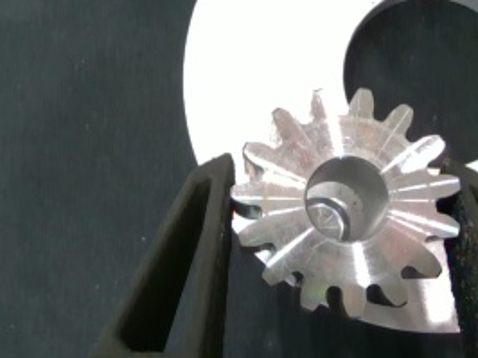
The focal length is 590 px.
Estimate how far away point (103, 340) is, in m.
0.076
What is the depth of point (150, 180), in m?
0.162
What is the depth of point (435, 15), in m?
0.168
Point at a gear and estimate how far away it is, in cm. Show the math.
Position in the image: (340, 195)
Edges: (247, 163), (435, 238)
Span in pixels = √((435 - 247)² + (238 - 163)²) = 202 px
True span ≈ 3.7 cm
Depth = focal length × true span / span in pixels = 590 × 3.7 / 202 = 10.8 cm
